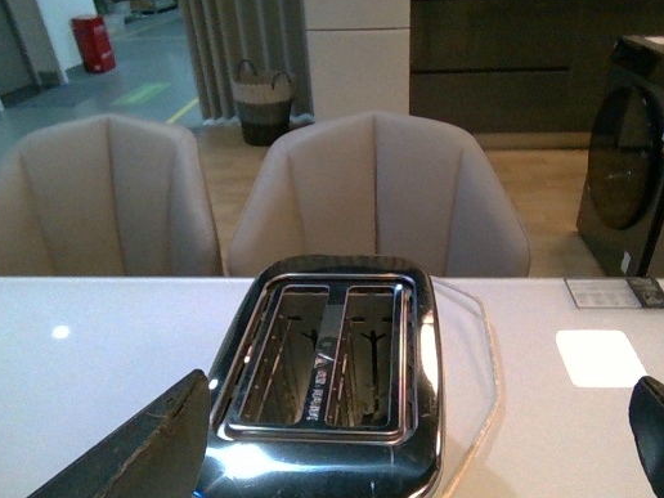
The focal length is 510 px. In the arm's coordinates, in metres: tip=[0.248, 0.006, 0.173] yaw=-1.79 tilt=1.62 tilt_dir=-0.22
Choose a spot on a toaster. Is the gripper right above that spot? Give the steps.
Toaster: at (321, 471)
Going straight down, the gripper lands: below the picture
Offset right in the picture: about -0.042 m
Offset up in the picture: about 0.112 m
Picture right, in the arm's axes = (cos(yaw), sin(yaw)) = (cos(-1.79), sin(-1.79)) = (-0.217, -0.976)
Picture up, in the arm's axes = (-sin(yaw), cos(yaw)) = (0.976, -0.217)
Move = offset right * picture right + offset up * picture up = -0.042 * (-0.217, -0.976) + 0.112 * (0.976, -0.217) = (0.118, 0.017) m
Target = tip + move = (0.248, 0.006) + (0.118, 0.017) = (0.366, 0.023) m
Distance to move = sqrt(0.118^2 + 0.017^2) = 0.119 m
Lined up (within 0.02 m)? 0.119 >= 0.02, so no
